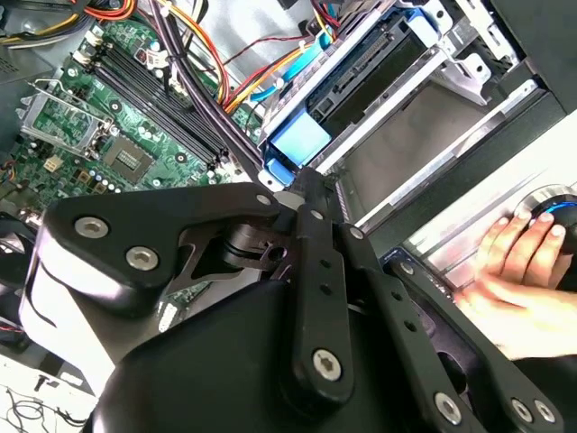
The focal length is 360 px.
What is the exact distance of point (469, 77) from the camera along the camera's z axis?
7.79 inches

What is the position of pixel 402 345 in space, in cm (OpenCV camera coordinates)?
(2.5, 2.8, 7.6)

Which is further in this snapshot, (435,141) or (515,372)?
(435,141)

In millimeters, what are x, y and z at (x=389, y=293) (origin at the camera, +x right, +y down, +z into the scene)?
(27, 21, 94)

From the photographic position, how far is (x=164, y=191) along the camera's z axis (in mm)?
94

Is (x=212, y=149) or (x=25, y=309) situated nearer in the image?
(x=25, y=309)

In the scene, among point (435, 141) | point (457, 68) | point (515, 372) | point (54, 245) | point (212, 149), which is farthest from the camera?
point (212, 149)

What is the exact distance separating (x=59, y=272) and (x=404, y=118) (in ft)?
0.989

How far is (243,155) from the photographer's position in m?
0.282

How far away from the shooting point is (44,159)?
0.351 meters

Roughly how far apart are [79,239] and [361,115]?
16.7cm

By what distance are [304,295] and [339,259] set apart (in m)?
0.023

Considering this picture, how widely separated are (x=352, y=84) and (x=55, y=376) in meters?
0.317

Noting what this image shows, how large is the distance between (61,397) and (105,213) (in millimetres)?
306

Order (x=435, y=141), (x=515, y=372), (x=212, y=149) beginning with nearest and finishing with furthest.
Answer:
(x=515, y=372) < (x=435, y=141) < (x=212, y=149)

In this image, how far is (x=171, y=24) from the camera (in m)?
0.238

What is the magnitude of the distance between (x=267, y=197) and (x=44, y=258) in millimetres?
64

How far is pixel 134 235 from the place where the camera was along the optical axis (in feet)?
0.249

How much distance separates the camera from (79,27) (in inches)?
11.49

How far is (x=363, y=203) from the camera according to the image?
0.906 feet

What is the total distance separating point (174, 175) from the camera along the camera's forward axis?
1.204 ft

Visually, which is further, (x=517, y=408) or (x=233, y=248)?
(x=233, y=248)

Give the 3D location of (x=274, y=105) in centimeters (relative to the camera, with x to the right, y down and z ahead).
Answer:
(-0.9, -7.8, 25.6)
